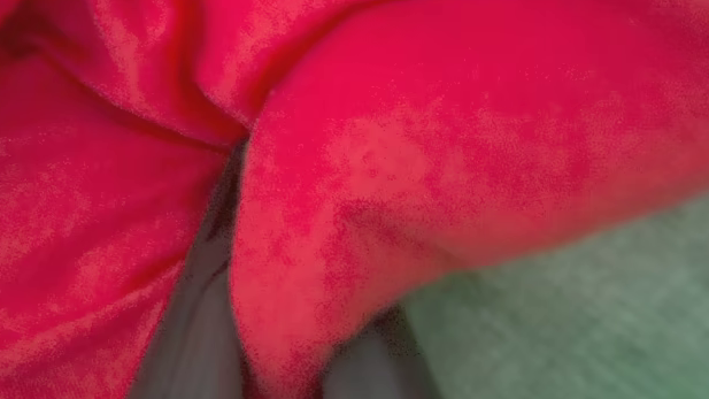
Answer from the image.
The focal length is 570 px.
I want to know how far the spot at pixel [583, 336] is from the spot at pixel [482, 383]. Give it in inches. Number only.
0.6
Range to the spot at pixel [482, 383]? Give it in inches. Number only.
3.5
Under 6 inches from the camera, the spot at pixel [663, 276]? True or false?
True
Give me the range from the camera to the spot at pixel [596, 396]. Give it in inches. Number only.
3.3
